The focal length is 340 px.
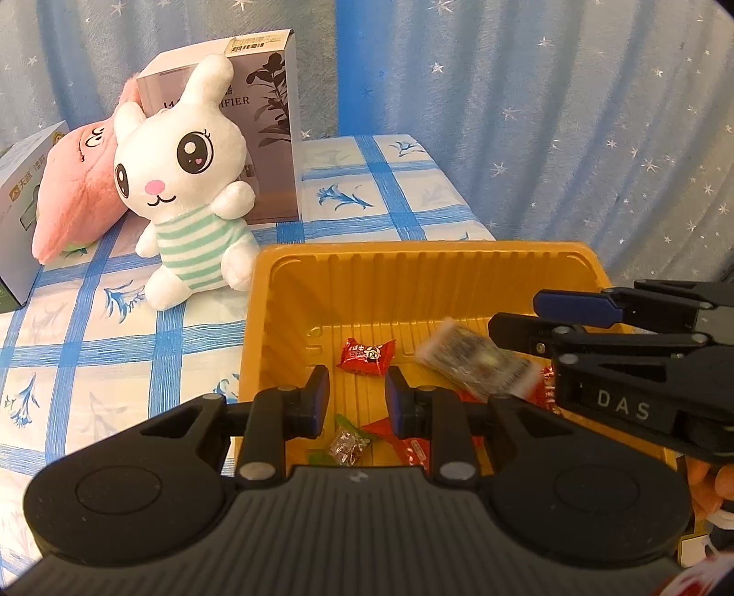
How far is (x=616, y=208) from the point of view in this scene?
0.58 meters

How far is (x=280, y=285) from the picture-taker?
231 millimetres

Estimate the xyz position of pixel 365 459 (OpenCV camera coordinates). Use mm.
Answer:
(5, 112, 208)

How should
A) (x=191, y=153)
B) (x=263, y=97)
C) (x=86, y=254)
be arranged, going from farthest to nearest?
(x=86, y=254), (x=263, y=97), (x=191, y=153)

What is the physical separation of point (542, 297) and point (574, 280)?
0.11 meters

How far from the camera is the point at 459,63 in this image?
15.83 inches

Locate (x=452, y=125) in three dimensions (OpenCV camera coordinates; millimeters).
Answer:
(148, -259, 481)

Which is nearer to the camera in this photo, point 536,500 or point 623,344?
point 536,500

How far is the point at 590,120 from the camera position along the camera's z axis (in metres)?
0.39

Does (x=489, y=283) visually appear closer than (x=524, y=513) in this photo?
No

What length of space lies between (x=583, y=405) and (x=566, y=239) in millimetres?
704

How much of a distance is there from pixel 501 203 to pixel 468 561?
2.106ft

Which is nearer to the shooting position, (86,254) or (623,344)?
(623,344)

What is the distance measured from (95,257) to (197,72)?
10.07 inches

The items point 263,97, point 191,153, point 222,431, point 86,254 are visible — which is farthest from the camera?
point 86,254

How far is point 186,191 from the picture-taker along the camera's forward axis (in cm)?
21.8

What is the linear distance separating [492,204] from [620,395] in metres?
0.58

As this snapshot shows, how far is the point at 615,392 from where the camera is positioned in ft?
0.27

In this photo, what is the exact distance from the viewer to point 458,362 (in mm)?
228

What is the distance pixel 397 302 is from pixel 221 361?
0.479 feet

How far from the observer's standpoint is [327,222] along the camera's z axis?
0.36 metres

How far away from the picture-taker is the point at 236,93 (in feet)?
0.78

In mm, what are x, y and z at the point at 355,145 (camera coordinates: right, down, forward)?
(-5, -212, 470)
